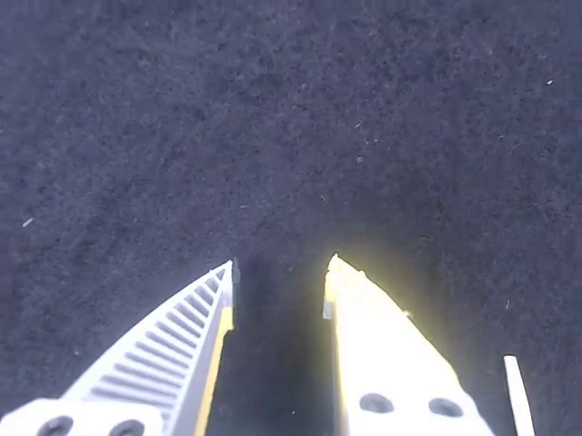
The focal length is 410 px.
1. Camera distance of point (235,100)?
about 0.127m
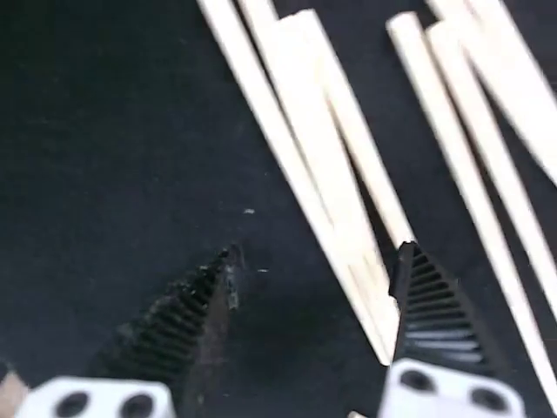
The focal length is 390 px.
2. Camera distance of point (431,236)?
about 0.140m
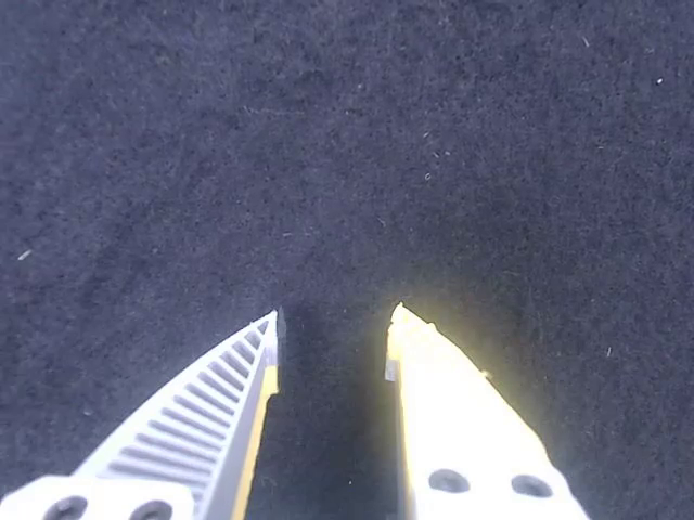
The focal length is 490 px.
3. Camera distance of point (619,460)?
about 0.155m
